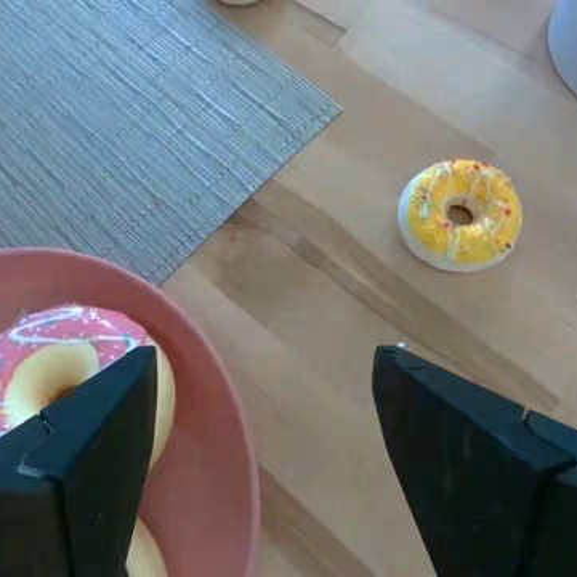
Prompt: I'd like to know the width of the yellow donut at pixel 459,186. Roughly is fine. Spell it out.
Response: five centimetres

